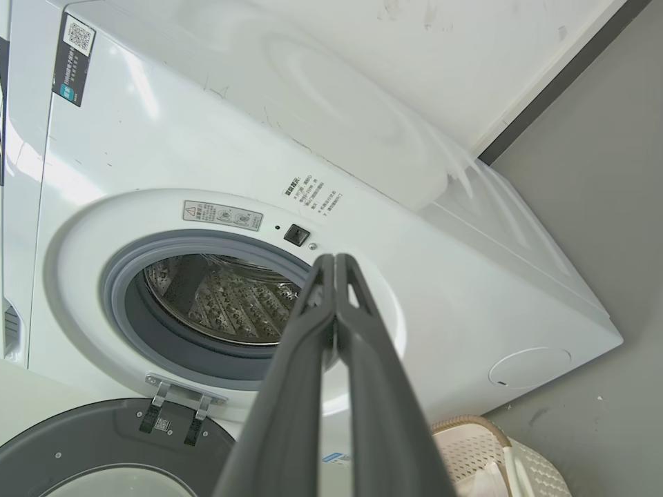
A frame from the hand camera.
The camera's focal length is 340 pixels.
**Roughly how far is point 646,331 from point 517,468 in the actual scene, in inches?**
Point 646,331 and point 517,468 are 10.6 in apart.

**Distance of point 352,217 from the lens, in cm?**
Point 352,217 sits 33.3 cm from the camera.

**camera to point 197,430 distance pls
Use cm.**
Looking through the camera, point 197,430 is about 57.3 cm away.

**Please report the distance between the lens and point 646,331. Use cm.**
From the lens, point 646,331 is about 45.8 cm away.

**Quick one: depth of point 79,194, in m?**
Point 79,194 is at a depth of 0.331 m.

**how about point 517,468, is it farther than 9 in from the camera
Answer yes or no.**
yes

